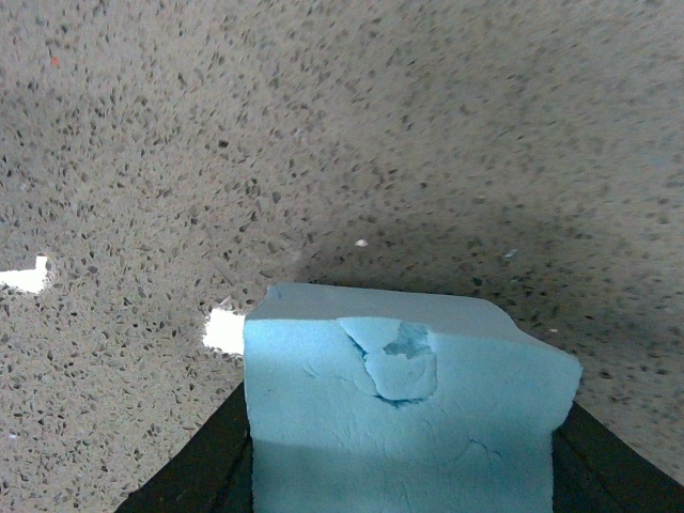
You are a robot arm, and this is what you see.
Query: Please tell me the depth of point (581,173) as seen from the camera.
a. 121 millimeters
b. 230 millimeters
c. 64 millimeters
Result: a.
Query: I want the one farther from the camera, point (413,454) or point (647,415).
a. point (413,454)
b. point (647,415)
Result: b.
Query: Find the depth of point (139,113).
a. 30 millimeters
b. 135 millimeters
c. 64 millimeters
Result: b.
Query: Can you tell how far point (44,125) is from the camera?
a. 139 millimeters
b. 238 millimeters
Result: a.
Query: camera to point (302,91) distance pls
a. 23 millimeters
b. 129 millimeters
c. 72 millimeters
d. 40 millimeters
Result: b.
Query: What depth does the camera see point (370,184) at?
a. 33 millimeters
b. 65 millimeters
c. 17 millimeters
d. 128 millimeters
Result: d.
Query: Judging from the image, how far is point (581,173) from point (647,415)?
a. 73 millimeters
b. 107 millimeters
c. 158 millimeters
Result: a.
